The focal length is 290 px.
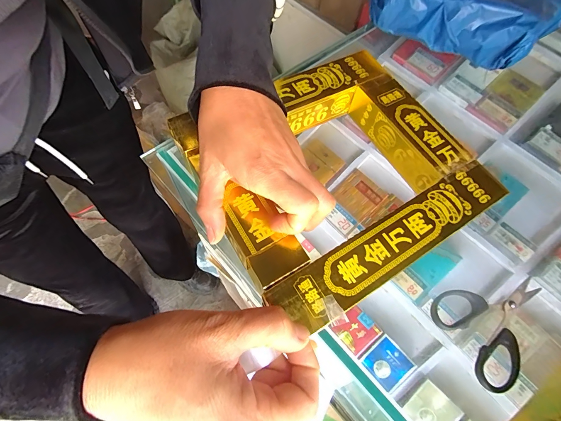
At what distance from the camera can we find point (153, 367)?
0.14 meters

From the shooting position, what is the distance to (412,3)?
1.219 feet

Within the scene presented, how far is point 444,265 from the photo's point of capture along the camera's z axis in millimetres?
405

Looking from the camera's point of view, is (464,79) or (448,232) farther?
(464,79)

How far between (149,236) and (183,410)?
0.73m

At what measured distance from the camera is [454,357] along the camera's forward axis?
38.6 centimetres

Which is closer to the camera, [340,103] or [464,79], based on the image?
[340,103]

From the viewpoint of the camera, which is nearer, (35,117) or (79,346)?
(79,346)

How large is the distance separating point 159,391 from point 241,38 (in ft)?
0.76

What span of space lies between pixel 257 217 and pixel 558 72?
533 mm

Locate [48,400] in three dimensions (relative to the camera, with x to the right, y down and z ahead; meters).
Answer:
(-0.104, 0.085, 0.130)

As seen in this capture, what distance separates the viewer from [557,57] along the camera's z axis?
1.437 ft

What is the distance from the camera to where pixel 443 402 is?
0.36 meters

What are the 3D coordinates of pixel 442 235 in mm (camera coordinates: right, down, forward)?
(131, 20, 235)

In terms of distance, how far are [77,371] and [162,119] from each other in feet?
3.29

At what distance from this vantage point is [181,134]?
26.3 centimetres

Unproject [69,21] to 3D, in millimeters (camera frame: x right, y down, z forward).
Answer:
(-266, -238, 364)

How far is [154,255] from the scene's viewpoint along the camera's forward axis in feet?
2.94

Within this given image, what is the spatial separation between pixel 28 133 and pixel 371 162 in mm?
471

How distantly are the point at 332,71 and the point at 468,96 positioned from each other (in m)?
0.26

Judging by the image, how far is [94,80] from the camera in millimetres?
414

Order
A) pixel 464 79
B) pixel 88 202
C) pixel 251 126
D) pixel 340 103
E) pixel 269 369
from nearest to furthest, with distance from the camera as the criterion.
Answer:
pixel 269 369 → pixel 251 126 → pixel 340 103 → pixel 464 79 → pixel 88 202

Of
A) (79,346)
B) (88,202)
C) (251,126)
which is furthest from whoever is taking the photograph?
(88,202)
